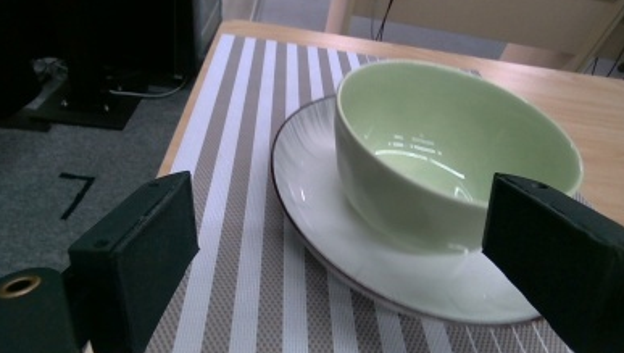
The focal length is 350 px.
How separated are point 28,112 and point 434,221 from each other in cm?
143.4

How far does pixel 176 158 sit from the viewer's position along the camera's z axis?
0.737 feet

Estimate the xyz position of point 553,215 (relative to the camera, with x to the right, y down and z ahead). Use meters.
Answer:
(0.052, 0.008, 0.075)

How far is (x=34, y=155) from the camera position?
3.411 ft

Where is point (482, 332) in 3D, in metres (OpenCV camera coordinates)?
(0.084, 0.077, 0.173)

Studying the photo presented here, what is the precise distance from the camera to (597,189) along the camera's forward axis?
281 millimetres

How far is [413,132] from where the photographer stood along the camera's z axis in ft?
0.768

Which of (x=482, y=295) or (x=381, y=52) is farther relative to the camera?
(x=381, y=52)

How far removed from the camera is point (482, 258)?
20.2 centimetres

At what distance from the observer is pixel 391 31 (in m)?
2.135

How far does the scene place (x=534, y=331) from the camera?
0.586ft

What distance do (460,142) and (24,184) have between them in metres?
1.156

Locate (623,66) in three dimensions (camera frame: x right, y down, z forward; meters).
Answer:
(1.520, -0.536, 1.698)

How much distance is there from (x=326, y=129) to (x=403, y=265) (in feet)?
0.351

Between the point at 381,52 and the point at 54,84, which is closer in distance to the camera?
the point at 381,52

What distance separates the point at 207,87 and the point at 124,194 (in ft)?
2.789

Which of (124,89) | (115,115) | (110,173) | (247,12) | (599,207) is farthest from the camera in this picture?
(247,12)

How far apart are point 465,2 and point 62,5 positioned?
145.7 centimetres

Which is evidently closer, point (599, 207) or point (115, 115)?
point (599, 207)

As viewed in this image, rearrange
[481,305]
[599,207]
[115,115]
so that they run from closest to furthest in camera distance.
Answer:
[481,305], [599,207], [115,115]

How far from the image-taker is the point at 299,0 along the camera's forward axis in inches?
98.97

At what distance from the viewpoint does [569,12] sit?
1.476 m

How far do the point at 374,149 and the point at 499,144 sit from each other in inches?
2.94
